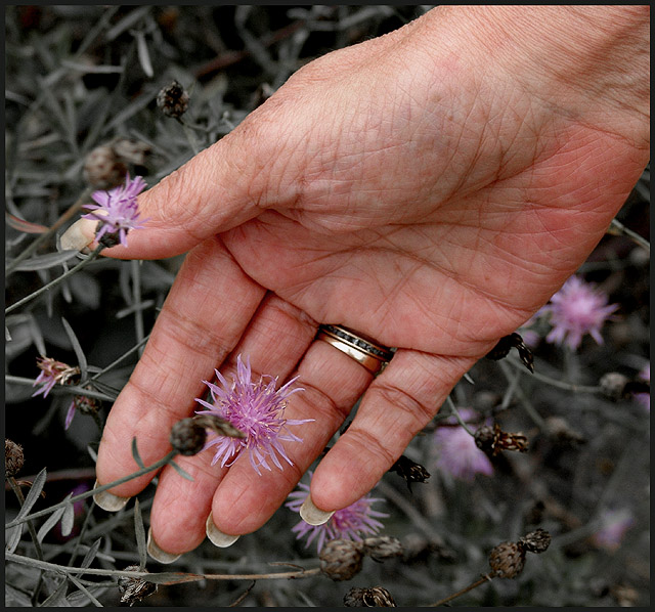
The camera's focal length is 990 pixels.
<question>I'm about to grab the purple knapweed bloom at 252,418. How wide is it?</question>
<answer>2.8 centimetres wide.</answer>
<question>Find the distance between the purple knapweed bloom at 252,418 and the camera.</question>
<answer>Somewhere near 23.6 centimetres.</answer>
<question>How much does the silver ring at 356,346 measure along its longest side?</question>
<answer>It measures roughly 2.0 centimetres.</answer>
<question>need distance the purple knapweed bloom at 252,418 to the silver ring at 356,346</question>
<answer>Around 4.0 centimetres, point to point.</answer>
<question>what depth is the silver ring at 356,346 at</question>
<answer>Close to 26.2 centimetres.</answer>
